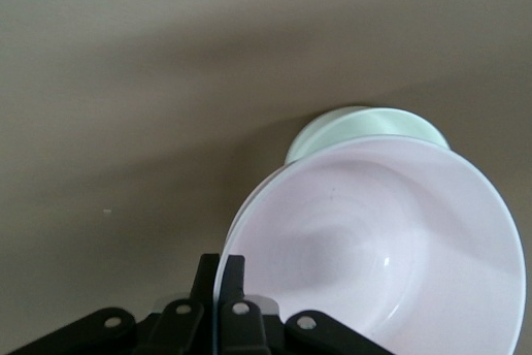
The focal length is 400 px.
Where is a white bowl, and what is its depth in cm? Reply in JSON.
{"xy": [367, 236], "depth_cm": 19.0}
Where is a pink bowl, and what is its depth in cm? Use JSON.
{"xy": [381, 251], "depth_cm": 19.0}
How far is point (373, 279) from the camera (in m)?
0.190
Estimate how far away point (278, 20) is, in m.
0.262
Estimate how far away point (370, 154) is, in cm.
16.9
